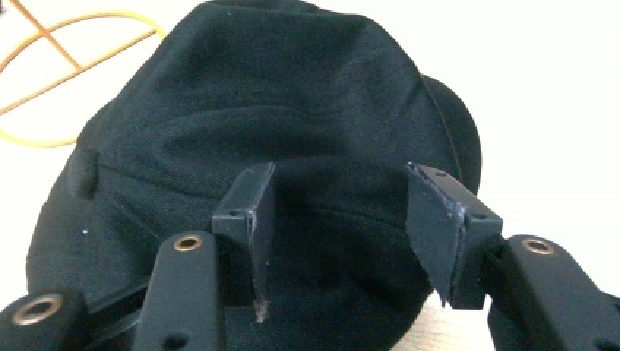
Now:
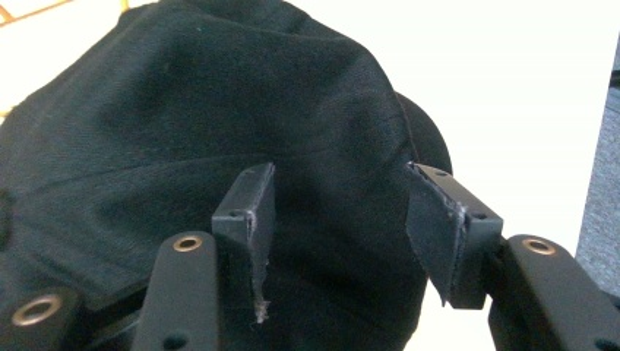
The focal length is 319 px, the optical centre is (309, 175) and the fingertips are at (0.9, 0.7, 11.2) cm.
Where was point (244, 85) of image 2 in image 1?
[270, 56]
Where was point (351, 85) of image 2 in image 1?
[362, 50]
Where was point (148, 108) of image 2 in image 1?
[195, 76]
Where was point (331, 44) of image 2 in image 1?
[339, 17]
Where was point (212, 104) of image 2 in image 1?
[245, 74]
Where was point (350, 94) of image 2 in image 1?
[362, 58]
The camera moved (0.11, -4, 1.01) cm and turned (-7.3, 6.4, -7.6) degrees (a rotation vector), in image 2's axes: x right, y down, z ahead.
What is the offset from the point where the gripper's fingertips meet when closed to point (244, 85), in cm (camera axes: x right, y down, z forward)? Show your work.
Same point in image 1: (270, 56)
Lens distortion: small
Without the rotation = (270, 56) rotated by (7.3, -6.4, 7.6) degrees = (250, -3)
Disparity in y = -3 - 85 = -88 px
Pixels from centre = -3 - 175 = -178 px
Depth = (focal length * move down - pixels from centre * move ahead) / disparity = (319 * (-4) - (-178) * 1.01) / (-88) = (-1276 - (-179.78)) / (-88) = -1096.22 / (-88) = 12.5 cm
Right of the camera = (x - centre x) * depth / focal length = (244 - 309) * 12.5 / 319 = -2.5 cm
Down from the camera = (y - centre y) * depth / focal length = (85 - 175) * 12.5 / 319 = -3.5 cm
Offset = (right, down, depth) - fingertips = (-2.5, -3.5, 12.5) - (0.9, 0.7, 11.2) = (-3.4, -4.2, 1.3) cm
Between the fingers? no
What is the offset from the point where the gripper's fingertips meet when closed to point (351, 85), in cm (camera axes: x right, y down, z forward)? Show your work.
Same point in image 1: (362, 50)
Lens distortion: small
Without the rotation = (362, 50) rotated by (7.3, -6.4, 7.6) degrees = (347, 9)
Disparity in y = 9 - 85 = -76 px
Pixels from centre = 9 - 175 = -166 px
Depth = (focal length * move down - pixels from centre * move ahead) / disparity = (319 * (-4) - (-166) * 1.01) / (-76) = (-1276 - (-167.66)) / (-76) = -1108.34 / (-76) = 14.6 cm
Right of the camera = (x - centre x) * depth / focal length = (351 - 309) * 14.6 / 319 = 1.9 cm
Down from the camera = (y - centre y) * depth / focal length = (85 - 175) * 14.6 / 319 = -4.1 cm
Offset = (right, down, depth) - fingertips = (1.9, -4.1, 14.6) - (0.9, 0.7, 11.2) = (1.0, -4.8, 3.4) cm
Between the fingers? no
